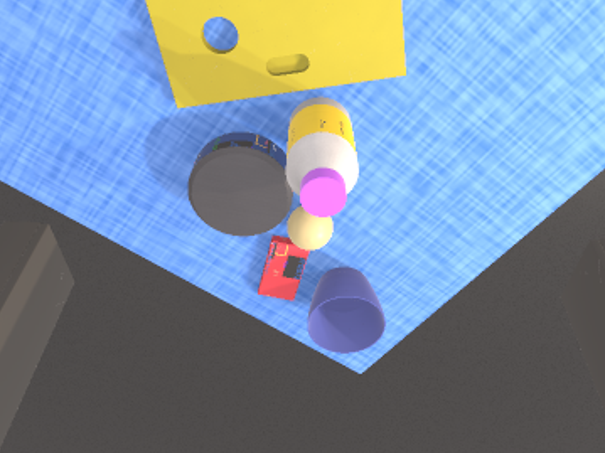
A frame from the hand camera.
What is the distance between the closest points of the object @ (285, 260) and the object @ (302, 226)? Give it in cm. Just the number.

1.1

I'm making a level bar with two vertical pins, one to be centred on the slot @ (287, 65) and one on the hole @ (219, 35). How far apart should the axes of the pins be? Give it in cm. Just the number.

5.3

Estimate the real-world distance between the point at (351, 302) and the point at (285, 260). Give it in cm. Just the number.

8.4

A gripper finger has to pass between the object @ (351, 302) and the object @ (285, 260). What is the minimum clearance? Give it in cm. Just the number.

1.6

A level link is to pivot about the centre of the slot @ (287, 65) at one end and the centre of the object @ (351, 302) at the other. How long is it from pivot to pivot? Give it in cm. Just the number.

23.1

